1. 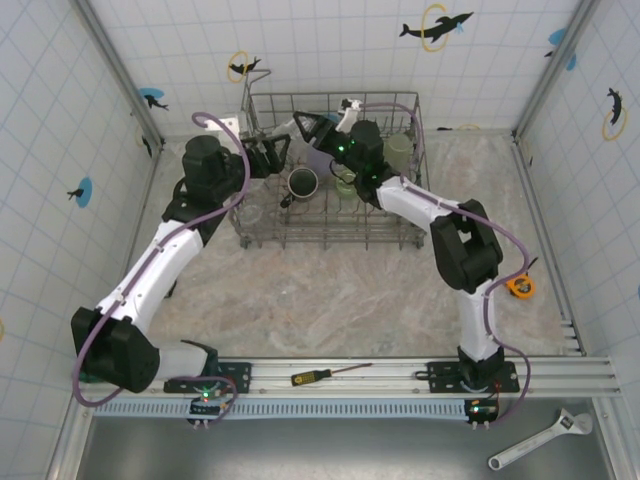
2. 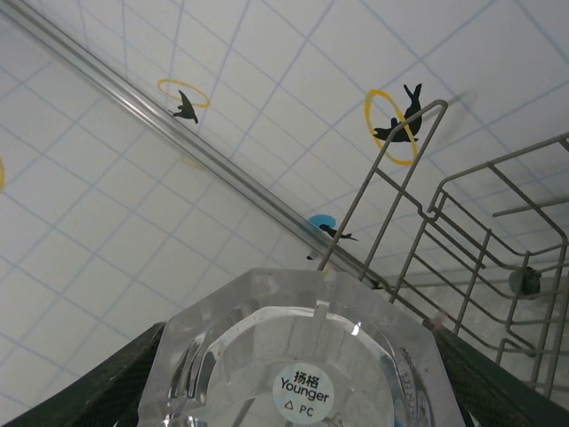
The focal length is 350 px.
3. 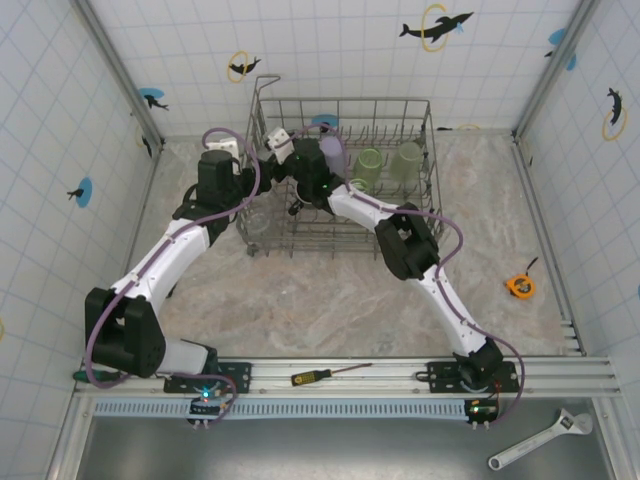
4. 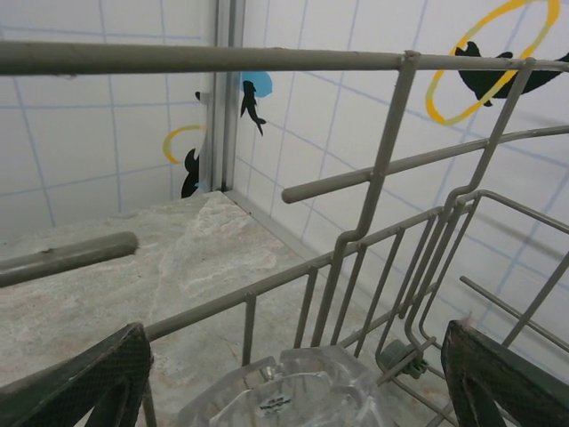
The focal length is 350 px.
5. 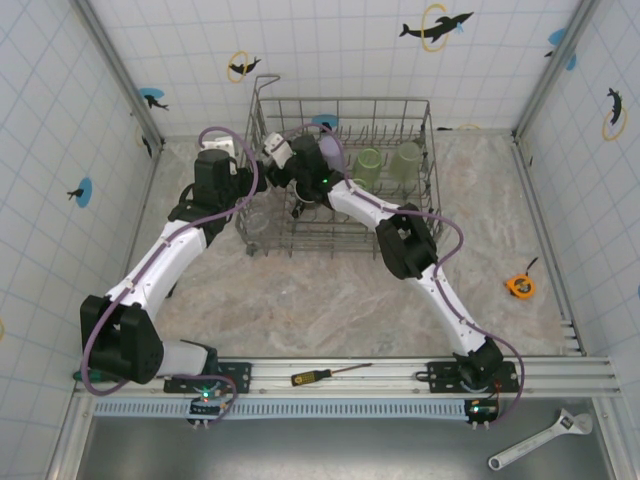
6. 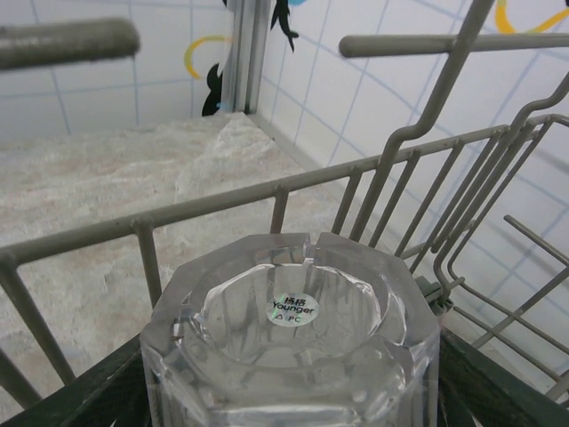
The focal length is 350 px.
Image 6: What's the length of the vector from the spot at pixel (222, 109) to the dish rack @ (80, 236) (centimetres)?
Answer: Around 49.3 centimeters
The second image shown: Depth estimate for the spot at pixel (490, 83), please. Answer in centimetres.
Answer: Around 29.5 centimeters
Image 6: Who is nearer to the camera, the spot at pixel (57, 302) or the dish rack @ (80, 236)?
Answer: The dish rack @ (80, 236)
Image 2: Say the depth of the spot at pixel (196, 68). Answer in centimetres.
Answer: Around 48.3 centimeters
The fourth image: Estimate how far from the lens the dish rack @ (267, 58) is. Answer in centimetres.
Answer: Around 7.6 centimeters
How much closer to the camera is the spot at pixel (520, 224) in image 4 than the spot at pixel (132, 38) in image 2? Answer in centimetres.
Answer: 23.7 centimeters
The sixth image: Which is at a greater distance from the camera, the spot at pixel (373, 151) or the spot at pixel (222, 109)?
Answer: The spot at pixel (222, 109)
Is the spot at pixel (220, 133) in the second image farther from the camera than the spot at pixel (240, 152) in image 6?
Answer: Yep
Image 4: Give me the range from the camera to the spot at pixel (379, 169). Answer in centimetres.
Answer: Around 11.7 centimeters
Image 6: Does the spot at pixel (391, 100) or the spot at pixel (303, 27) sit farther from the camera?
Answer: The spot at pixel (303, 27)
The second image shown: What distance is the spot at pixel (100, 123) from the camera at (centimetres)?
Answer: Around 60.1 centimeters
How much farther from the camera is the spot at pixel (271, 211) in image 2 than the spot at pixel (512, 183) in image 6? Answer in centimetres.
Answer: 40.0 centimeters
